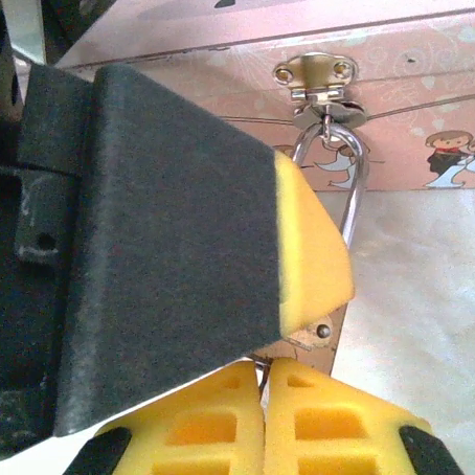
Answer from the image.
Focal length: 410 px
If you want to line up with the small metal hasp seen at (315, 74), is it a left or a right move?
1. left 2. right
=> 2.
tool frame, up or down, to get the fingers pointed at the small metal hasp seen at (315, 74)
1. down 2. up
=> 2.
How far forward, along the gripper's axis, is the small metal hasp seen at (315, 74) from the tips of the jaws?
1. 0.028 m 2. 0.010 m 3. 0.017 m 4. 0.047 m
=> 4.
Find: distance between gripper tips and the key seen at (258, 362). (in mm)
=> 8 mm
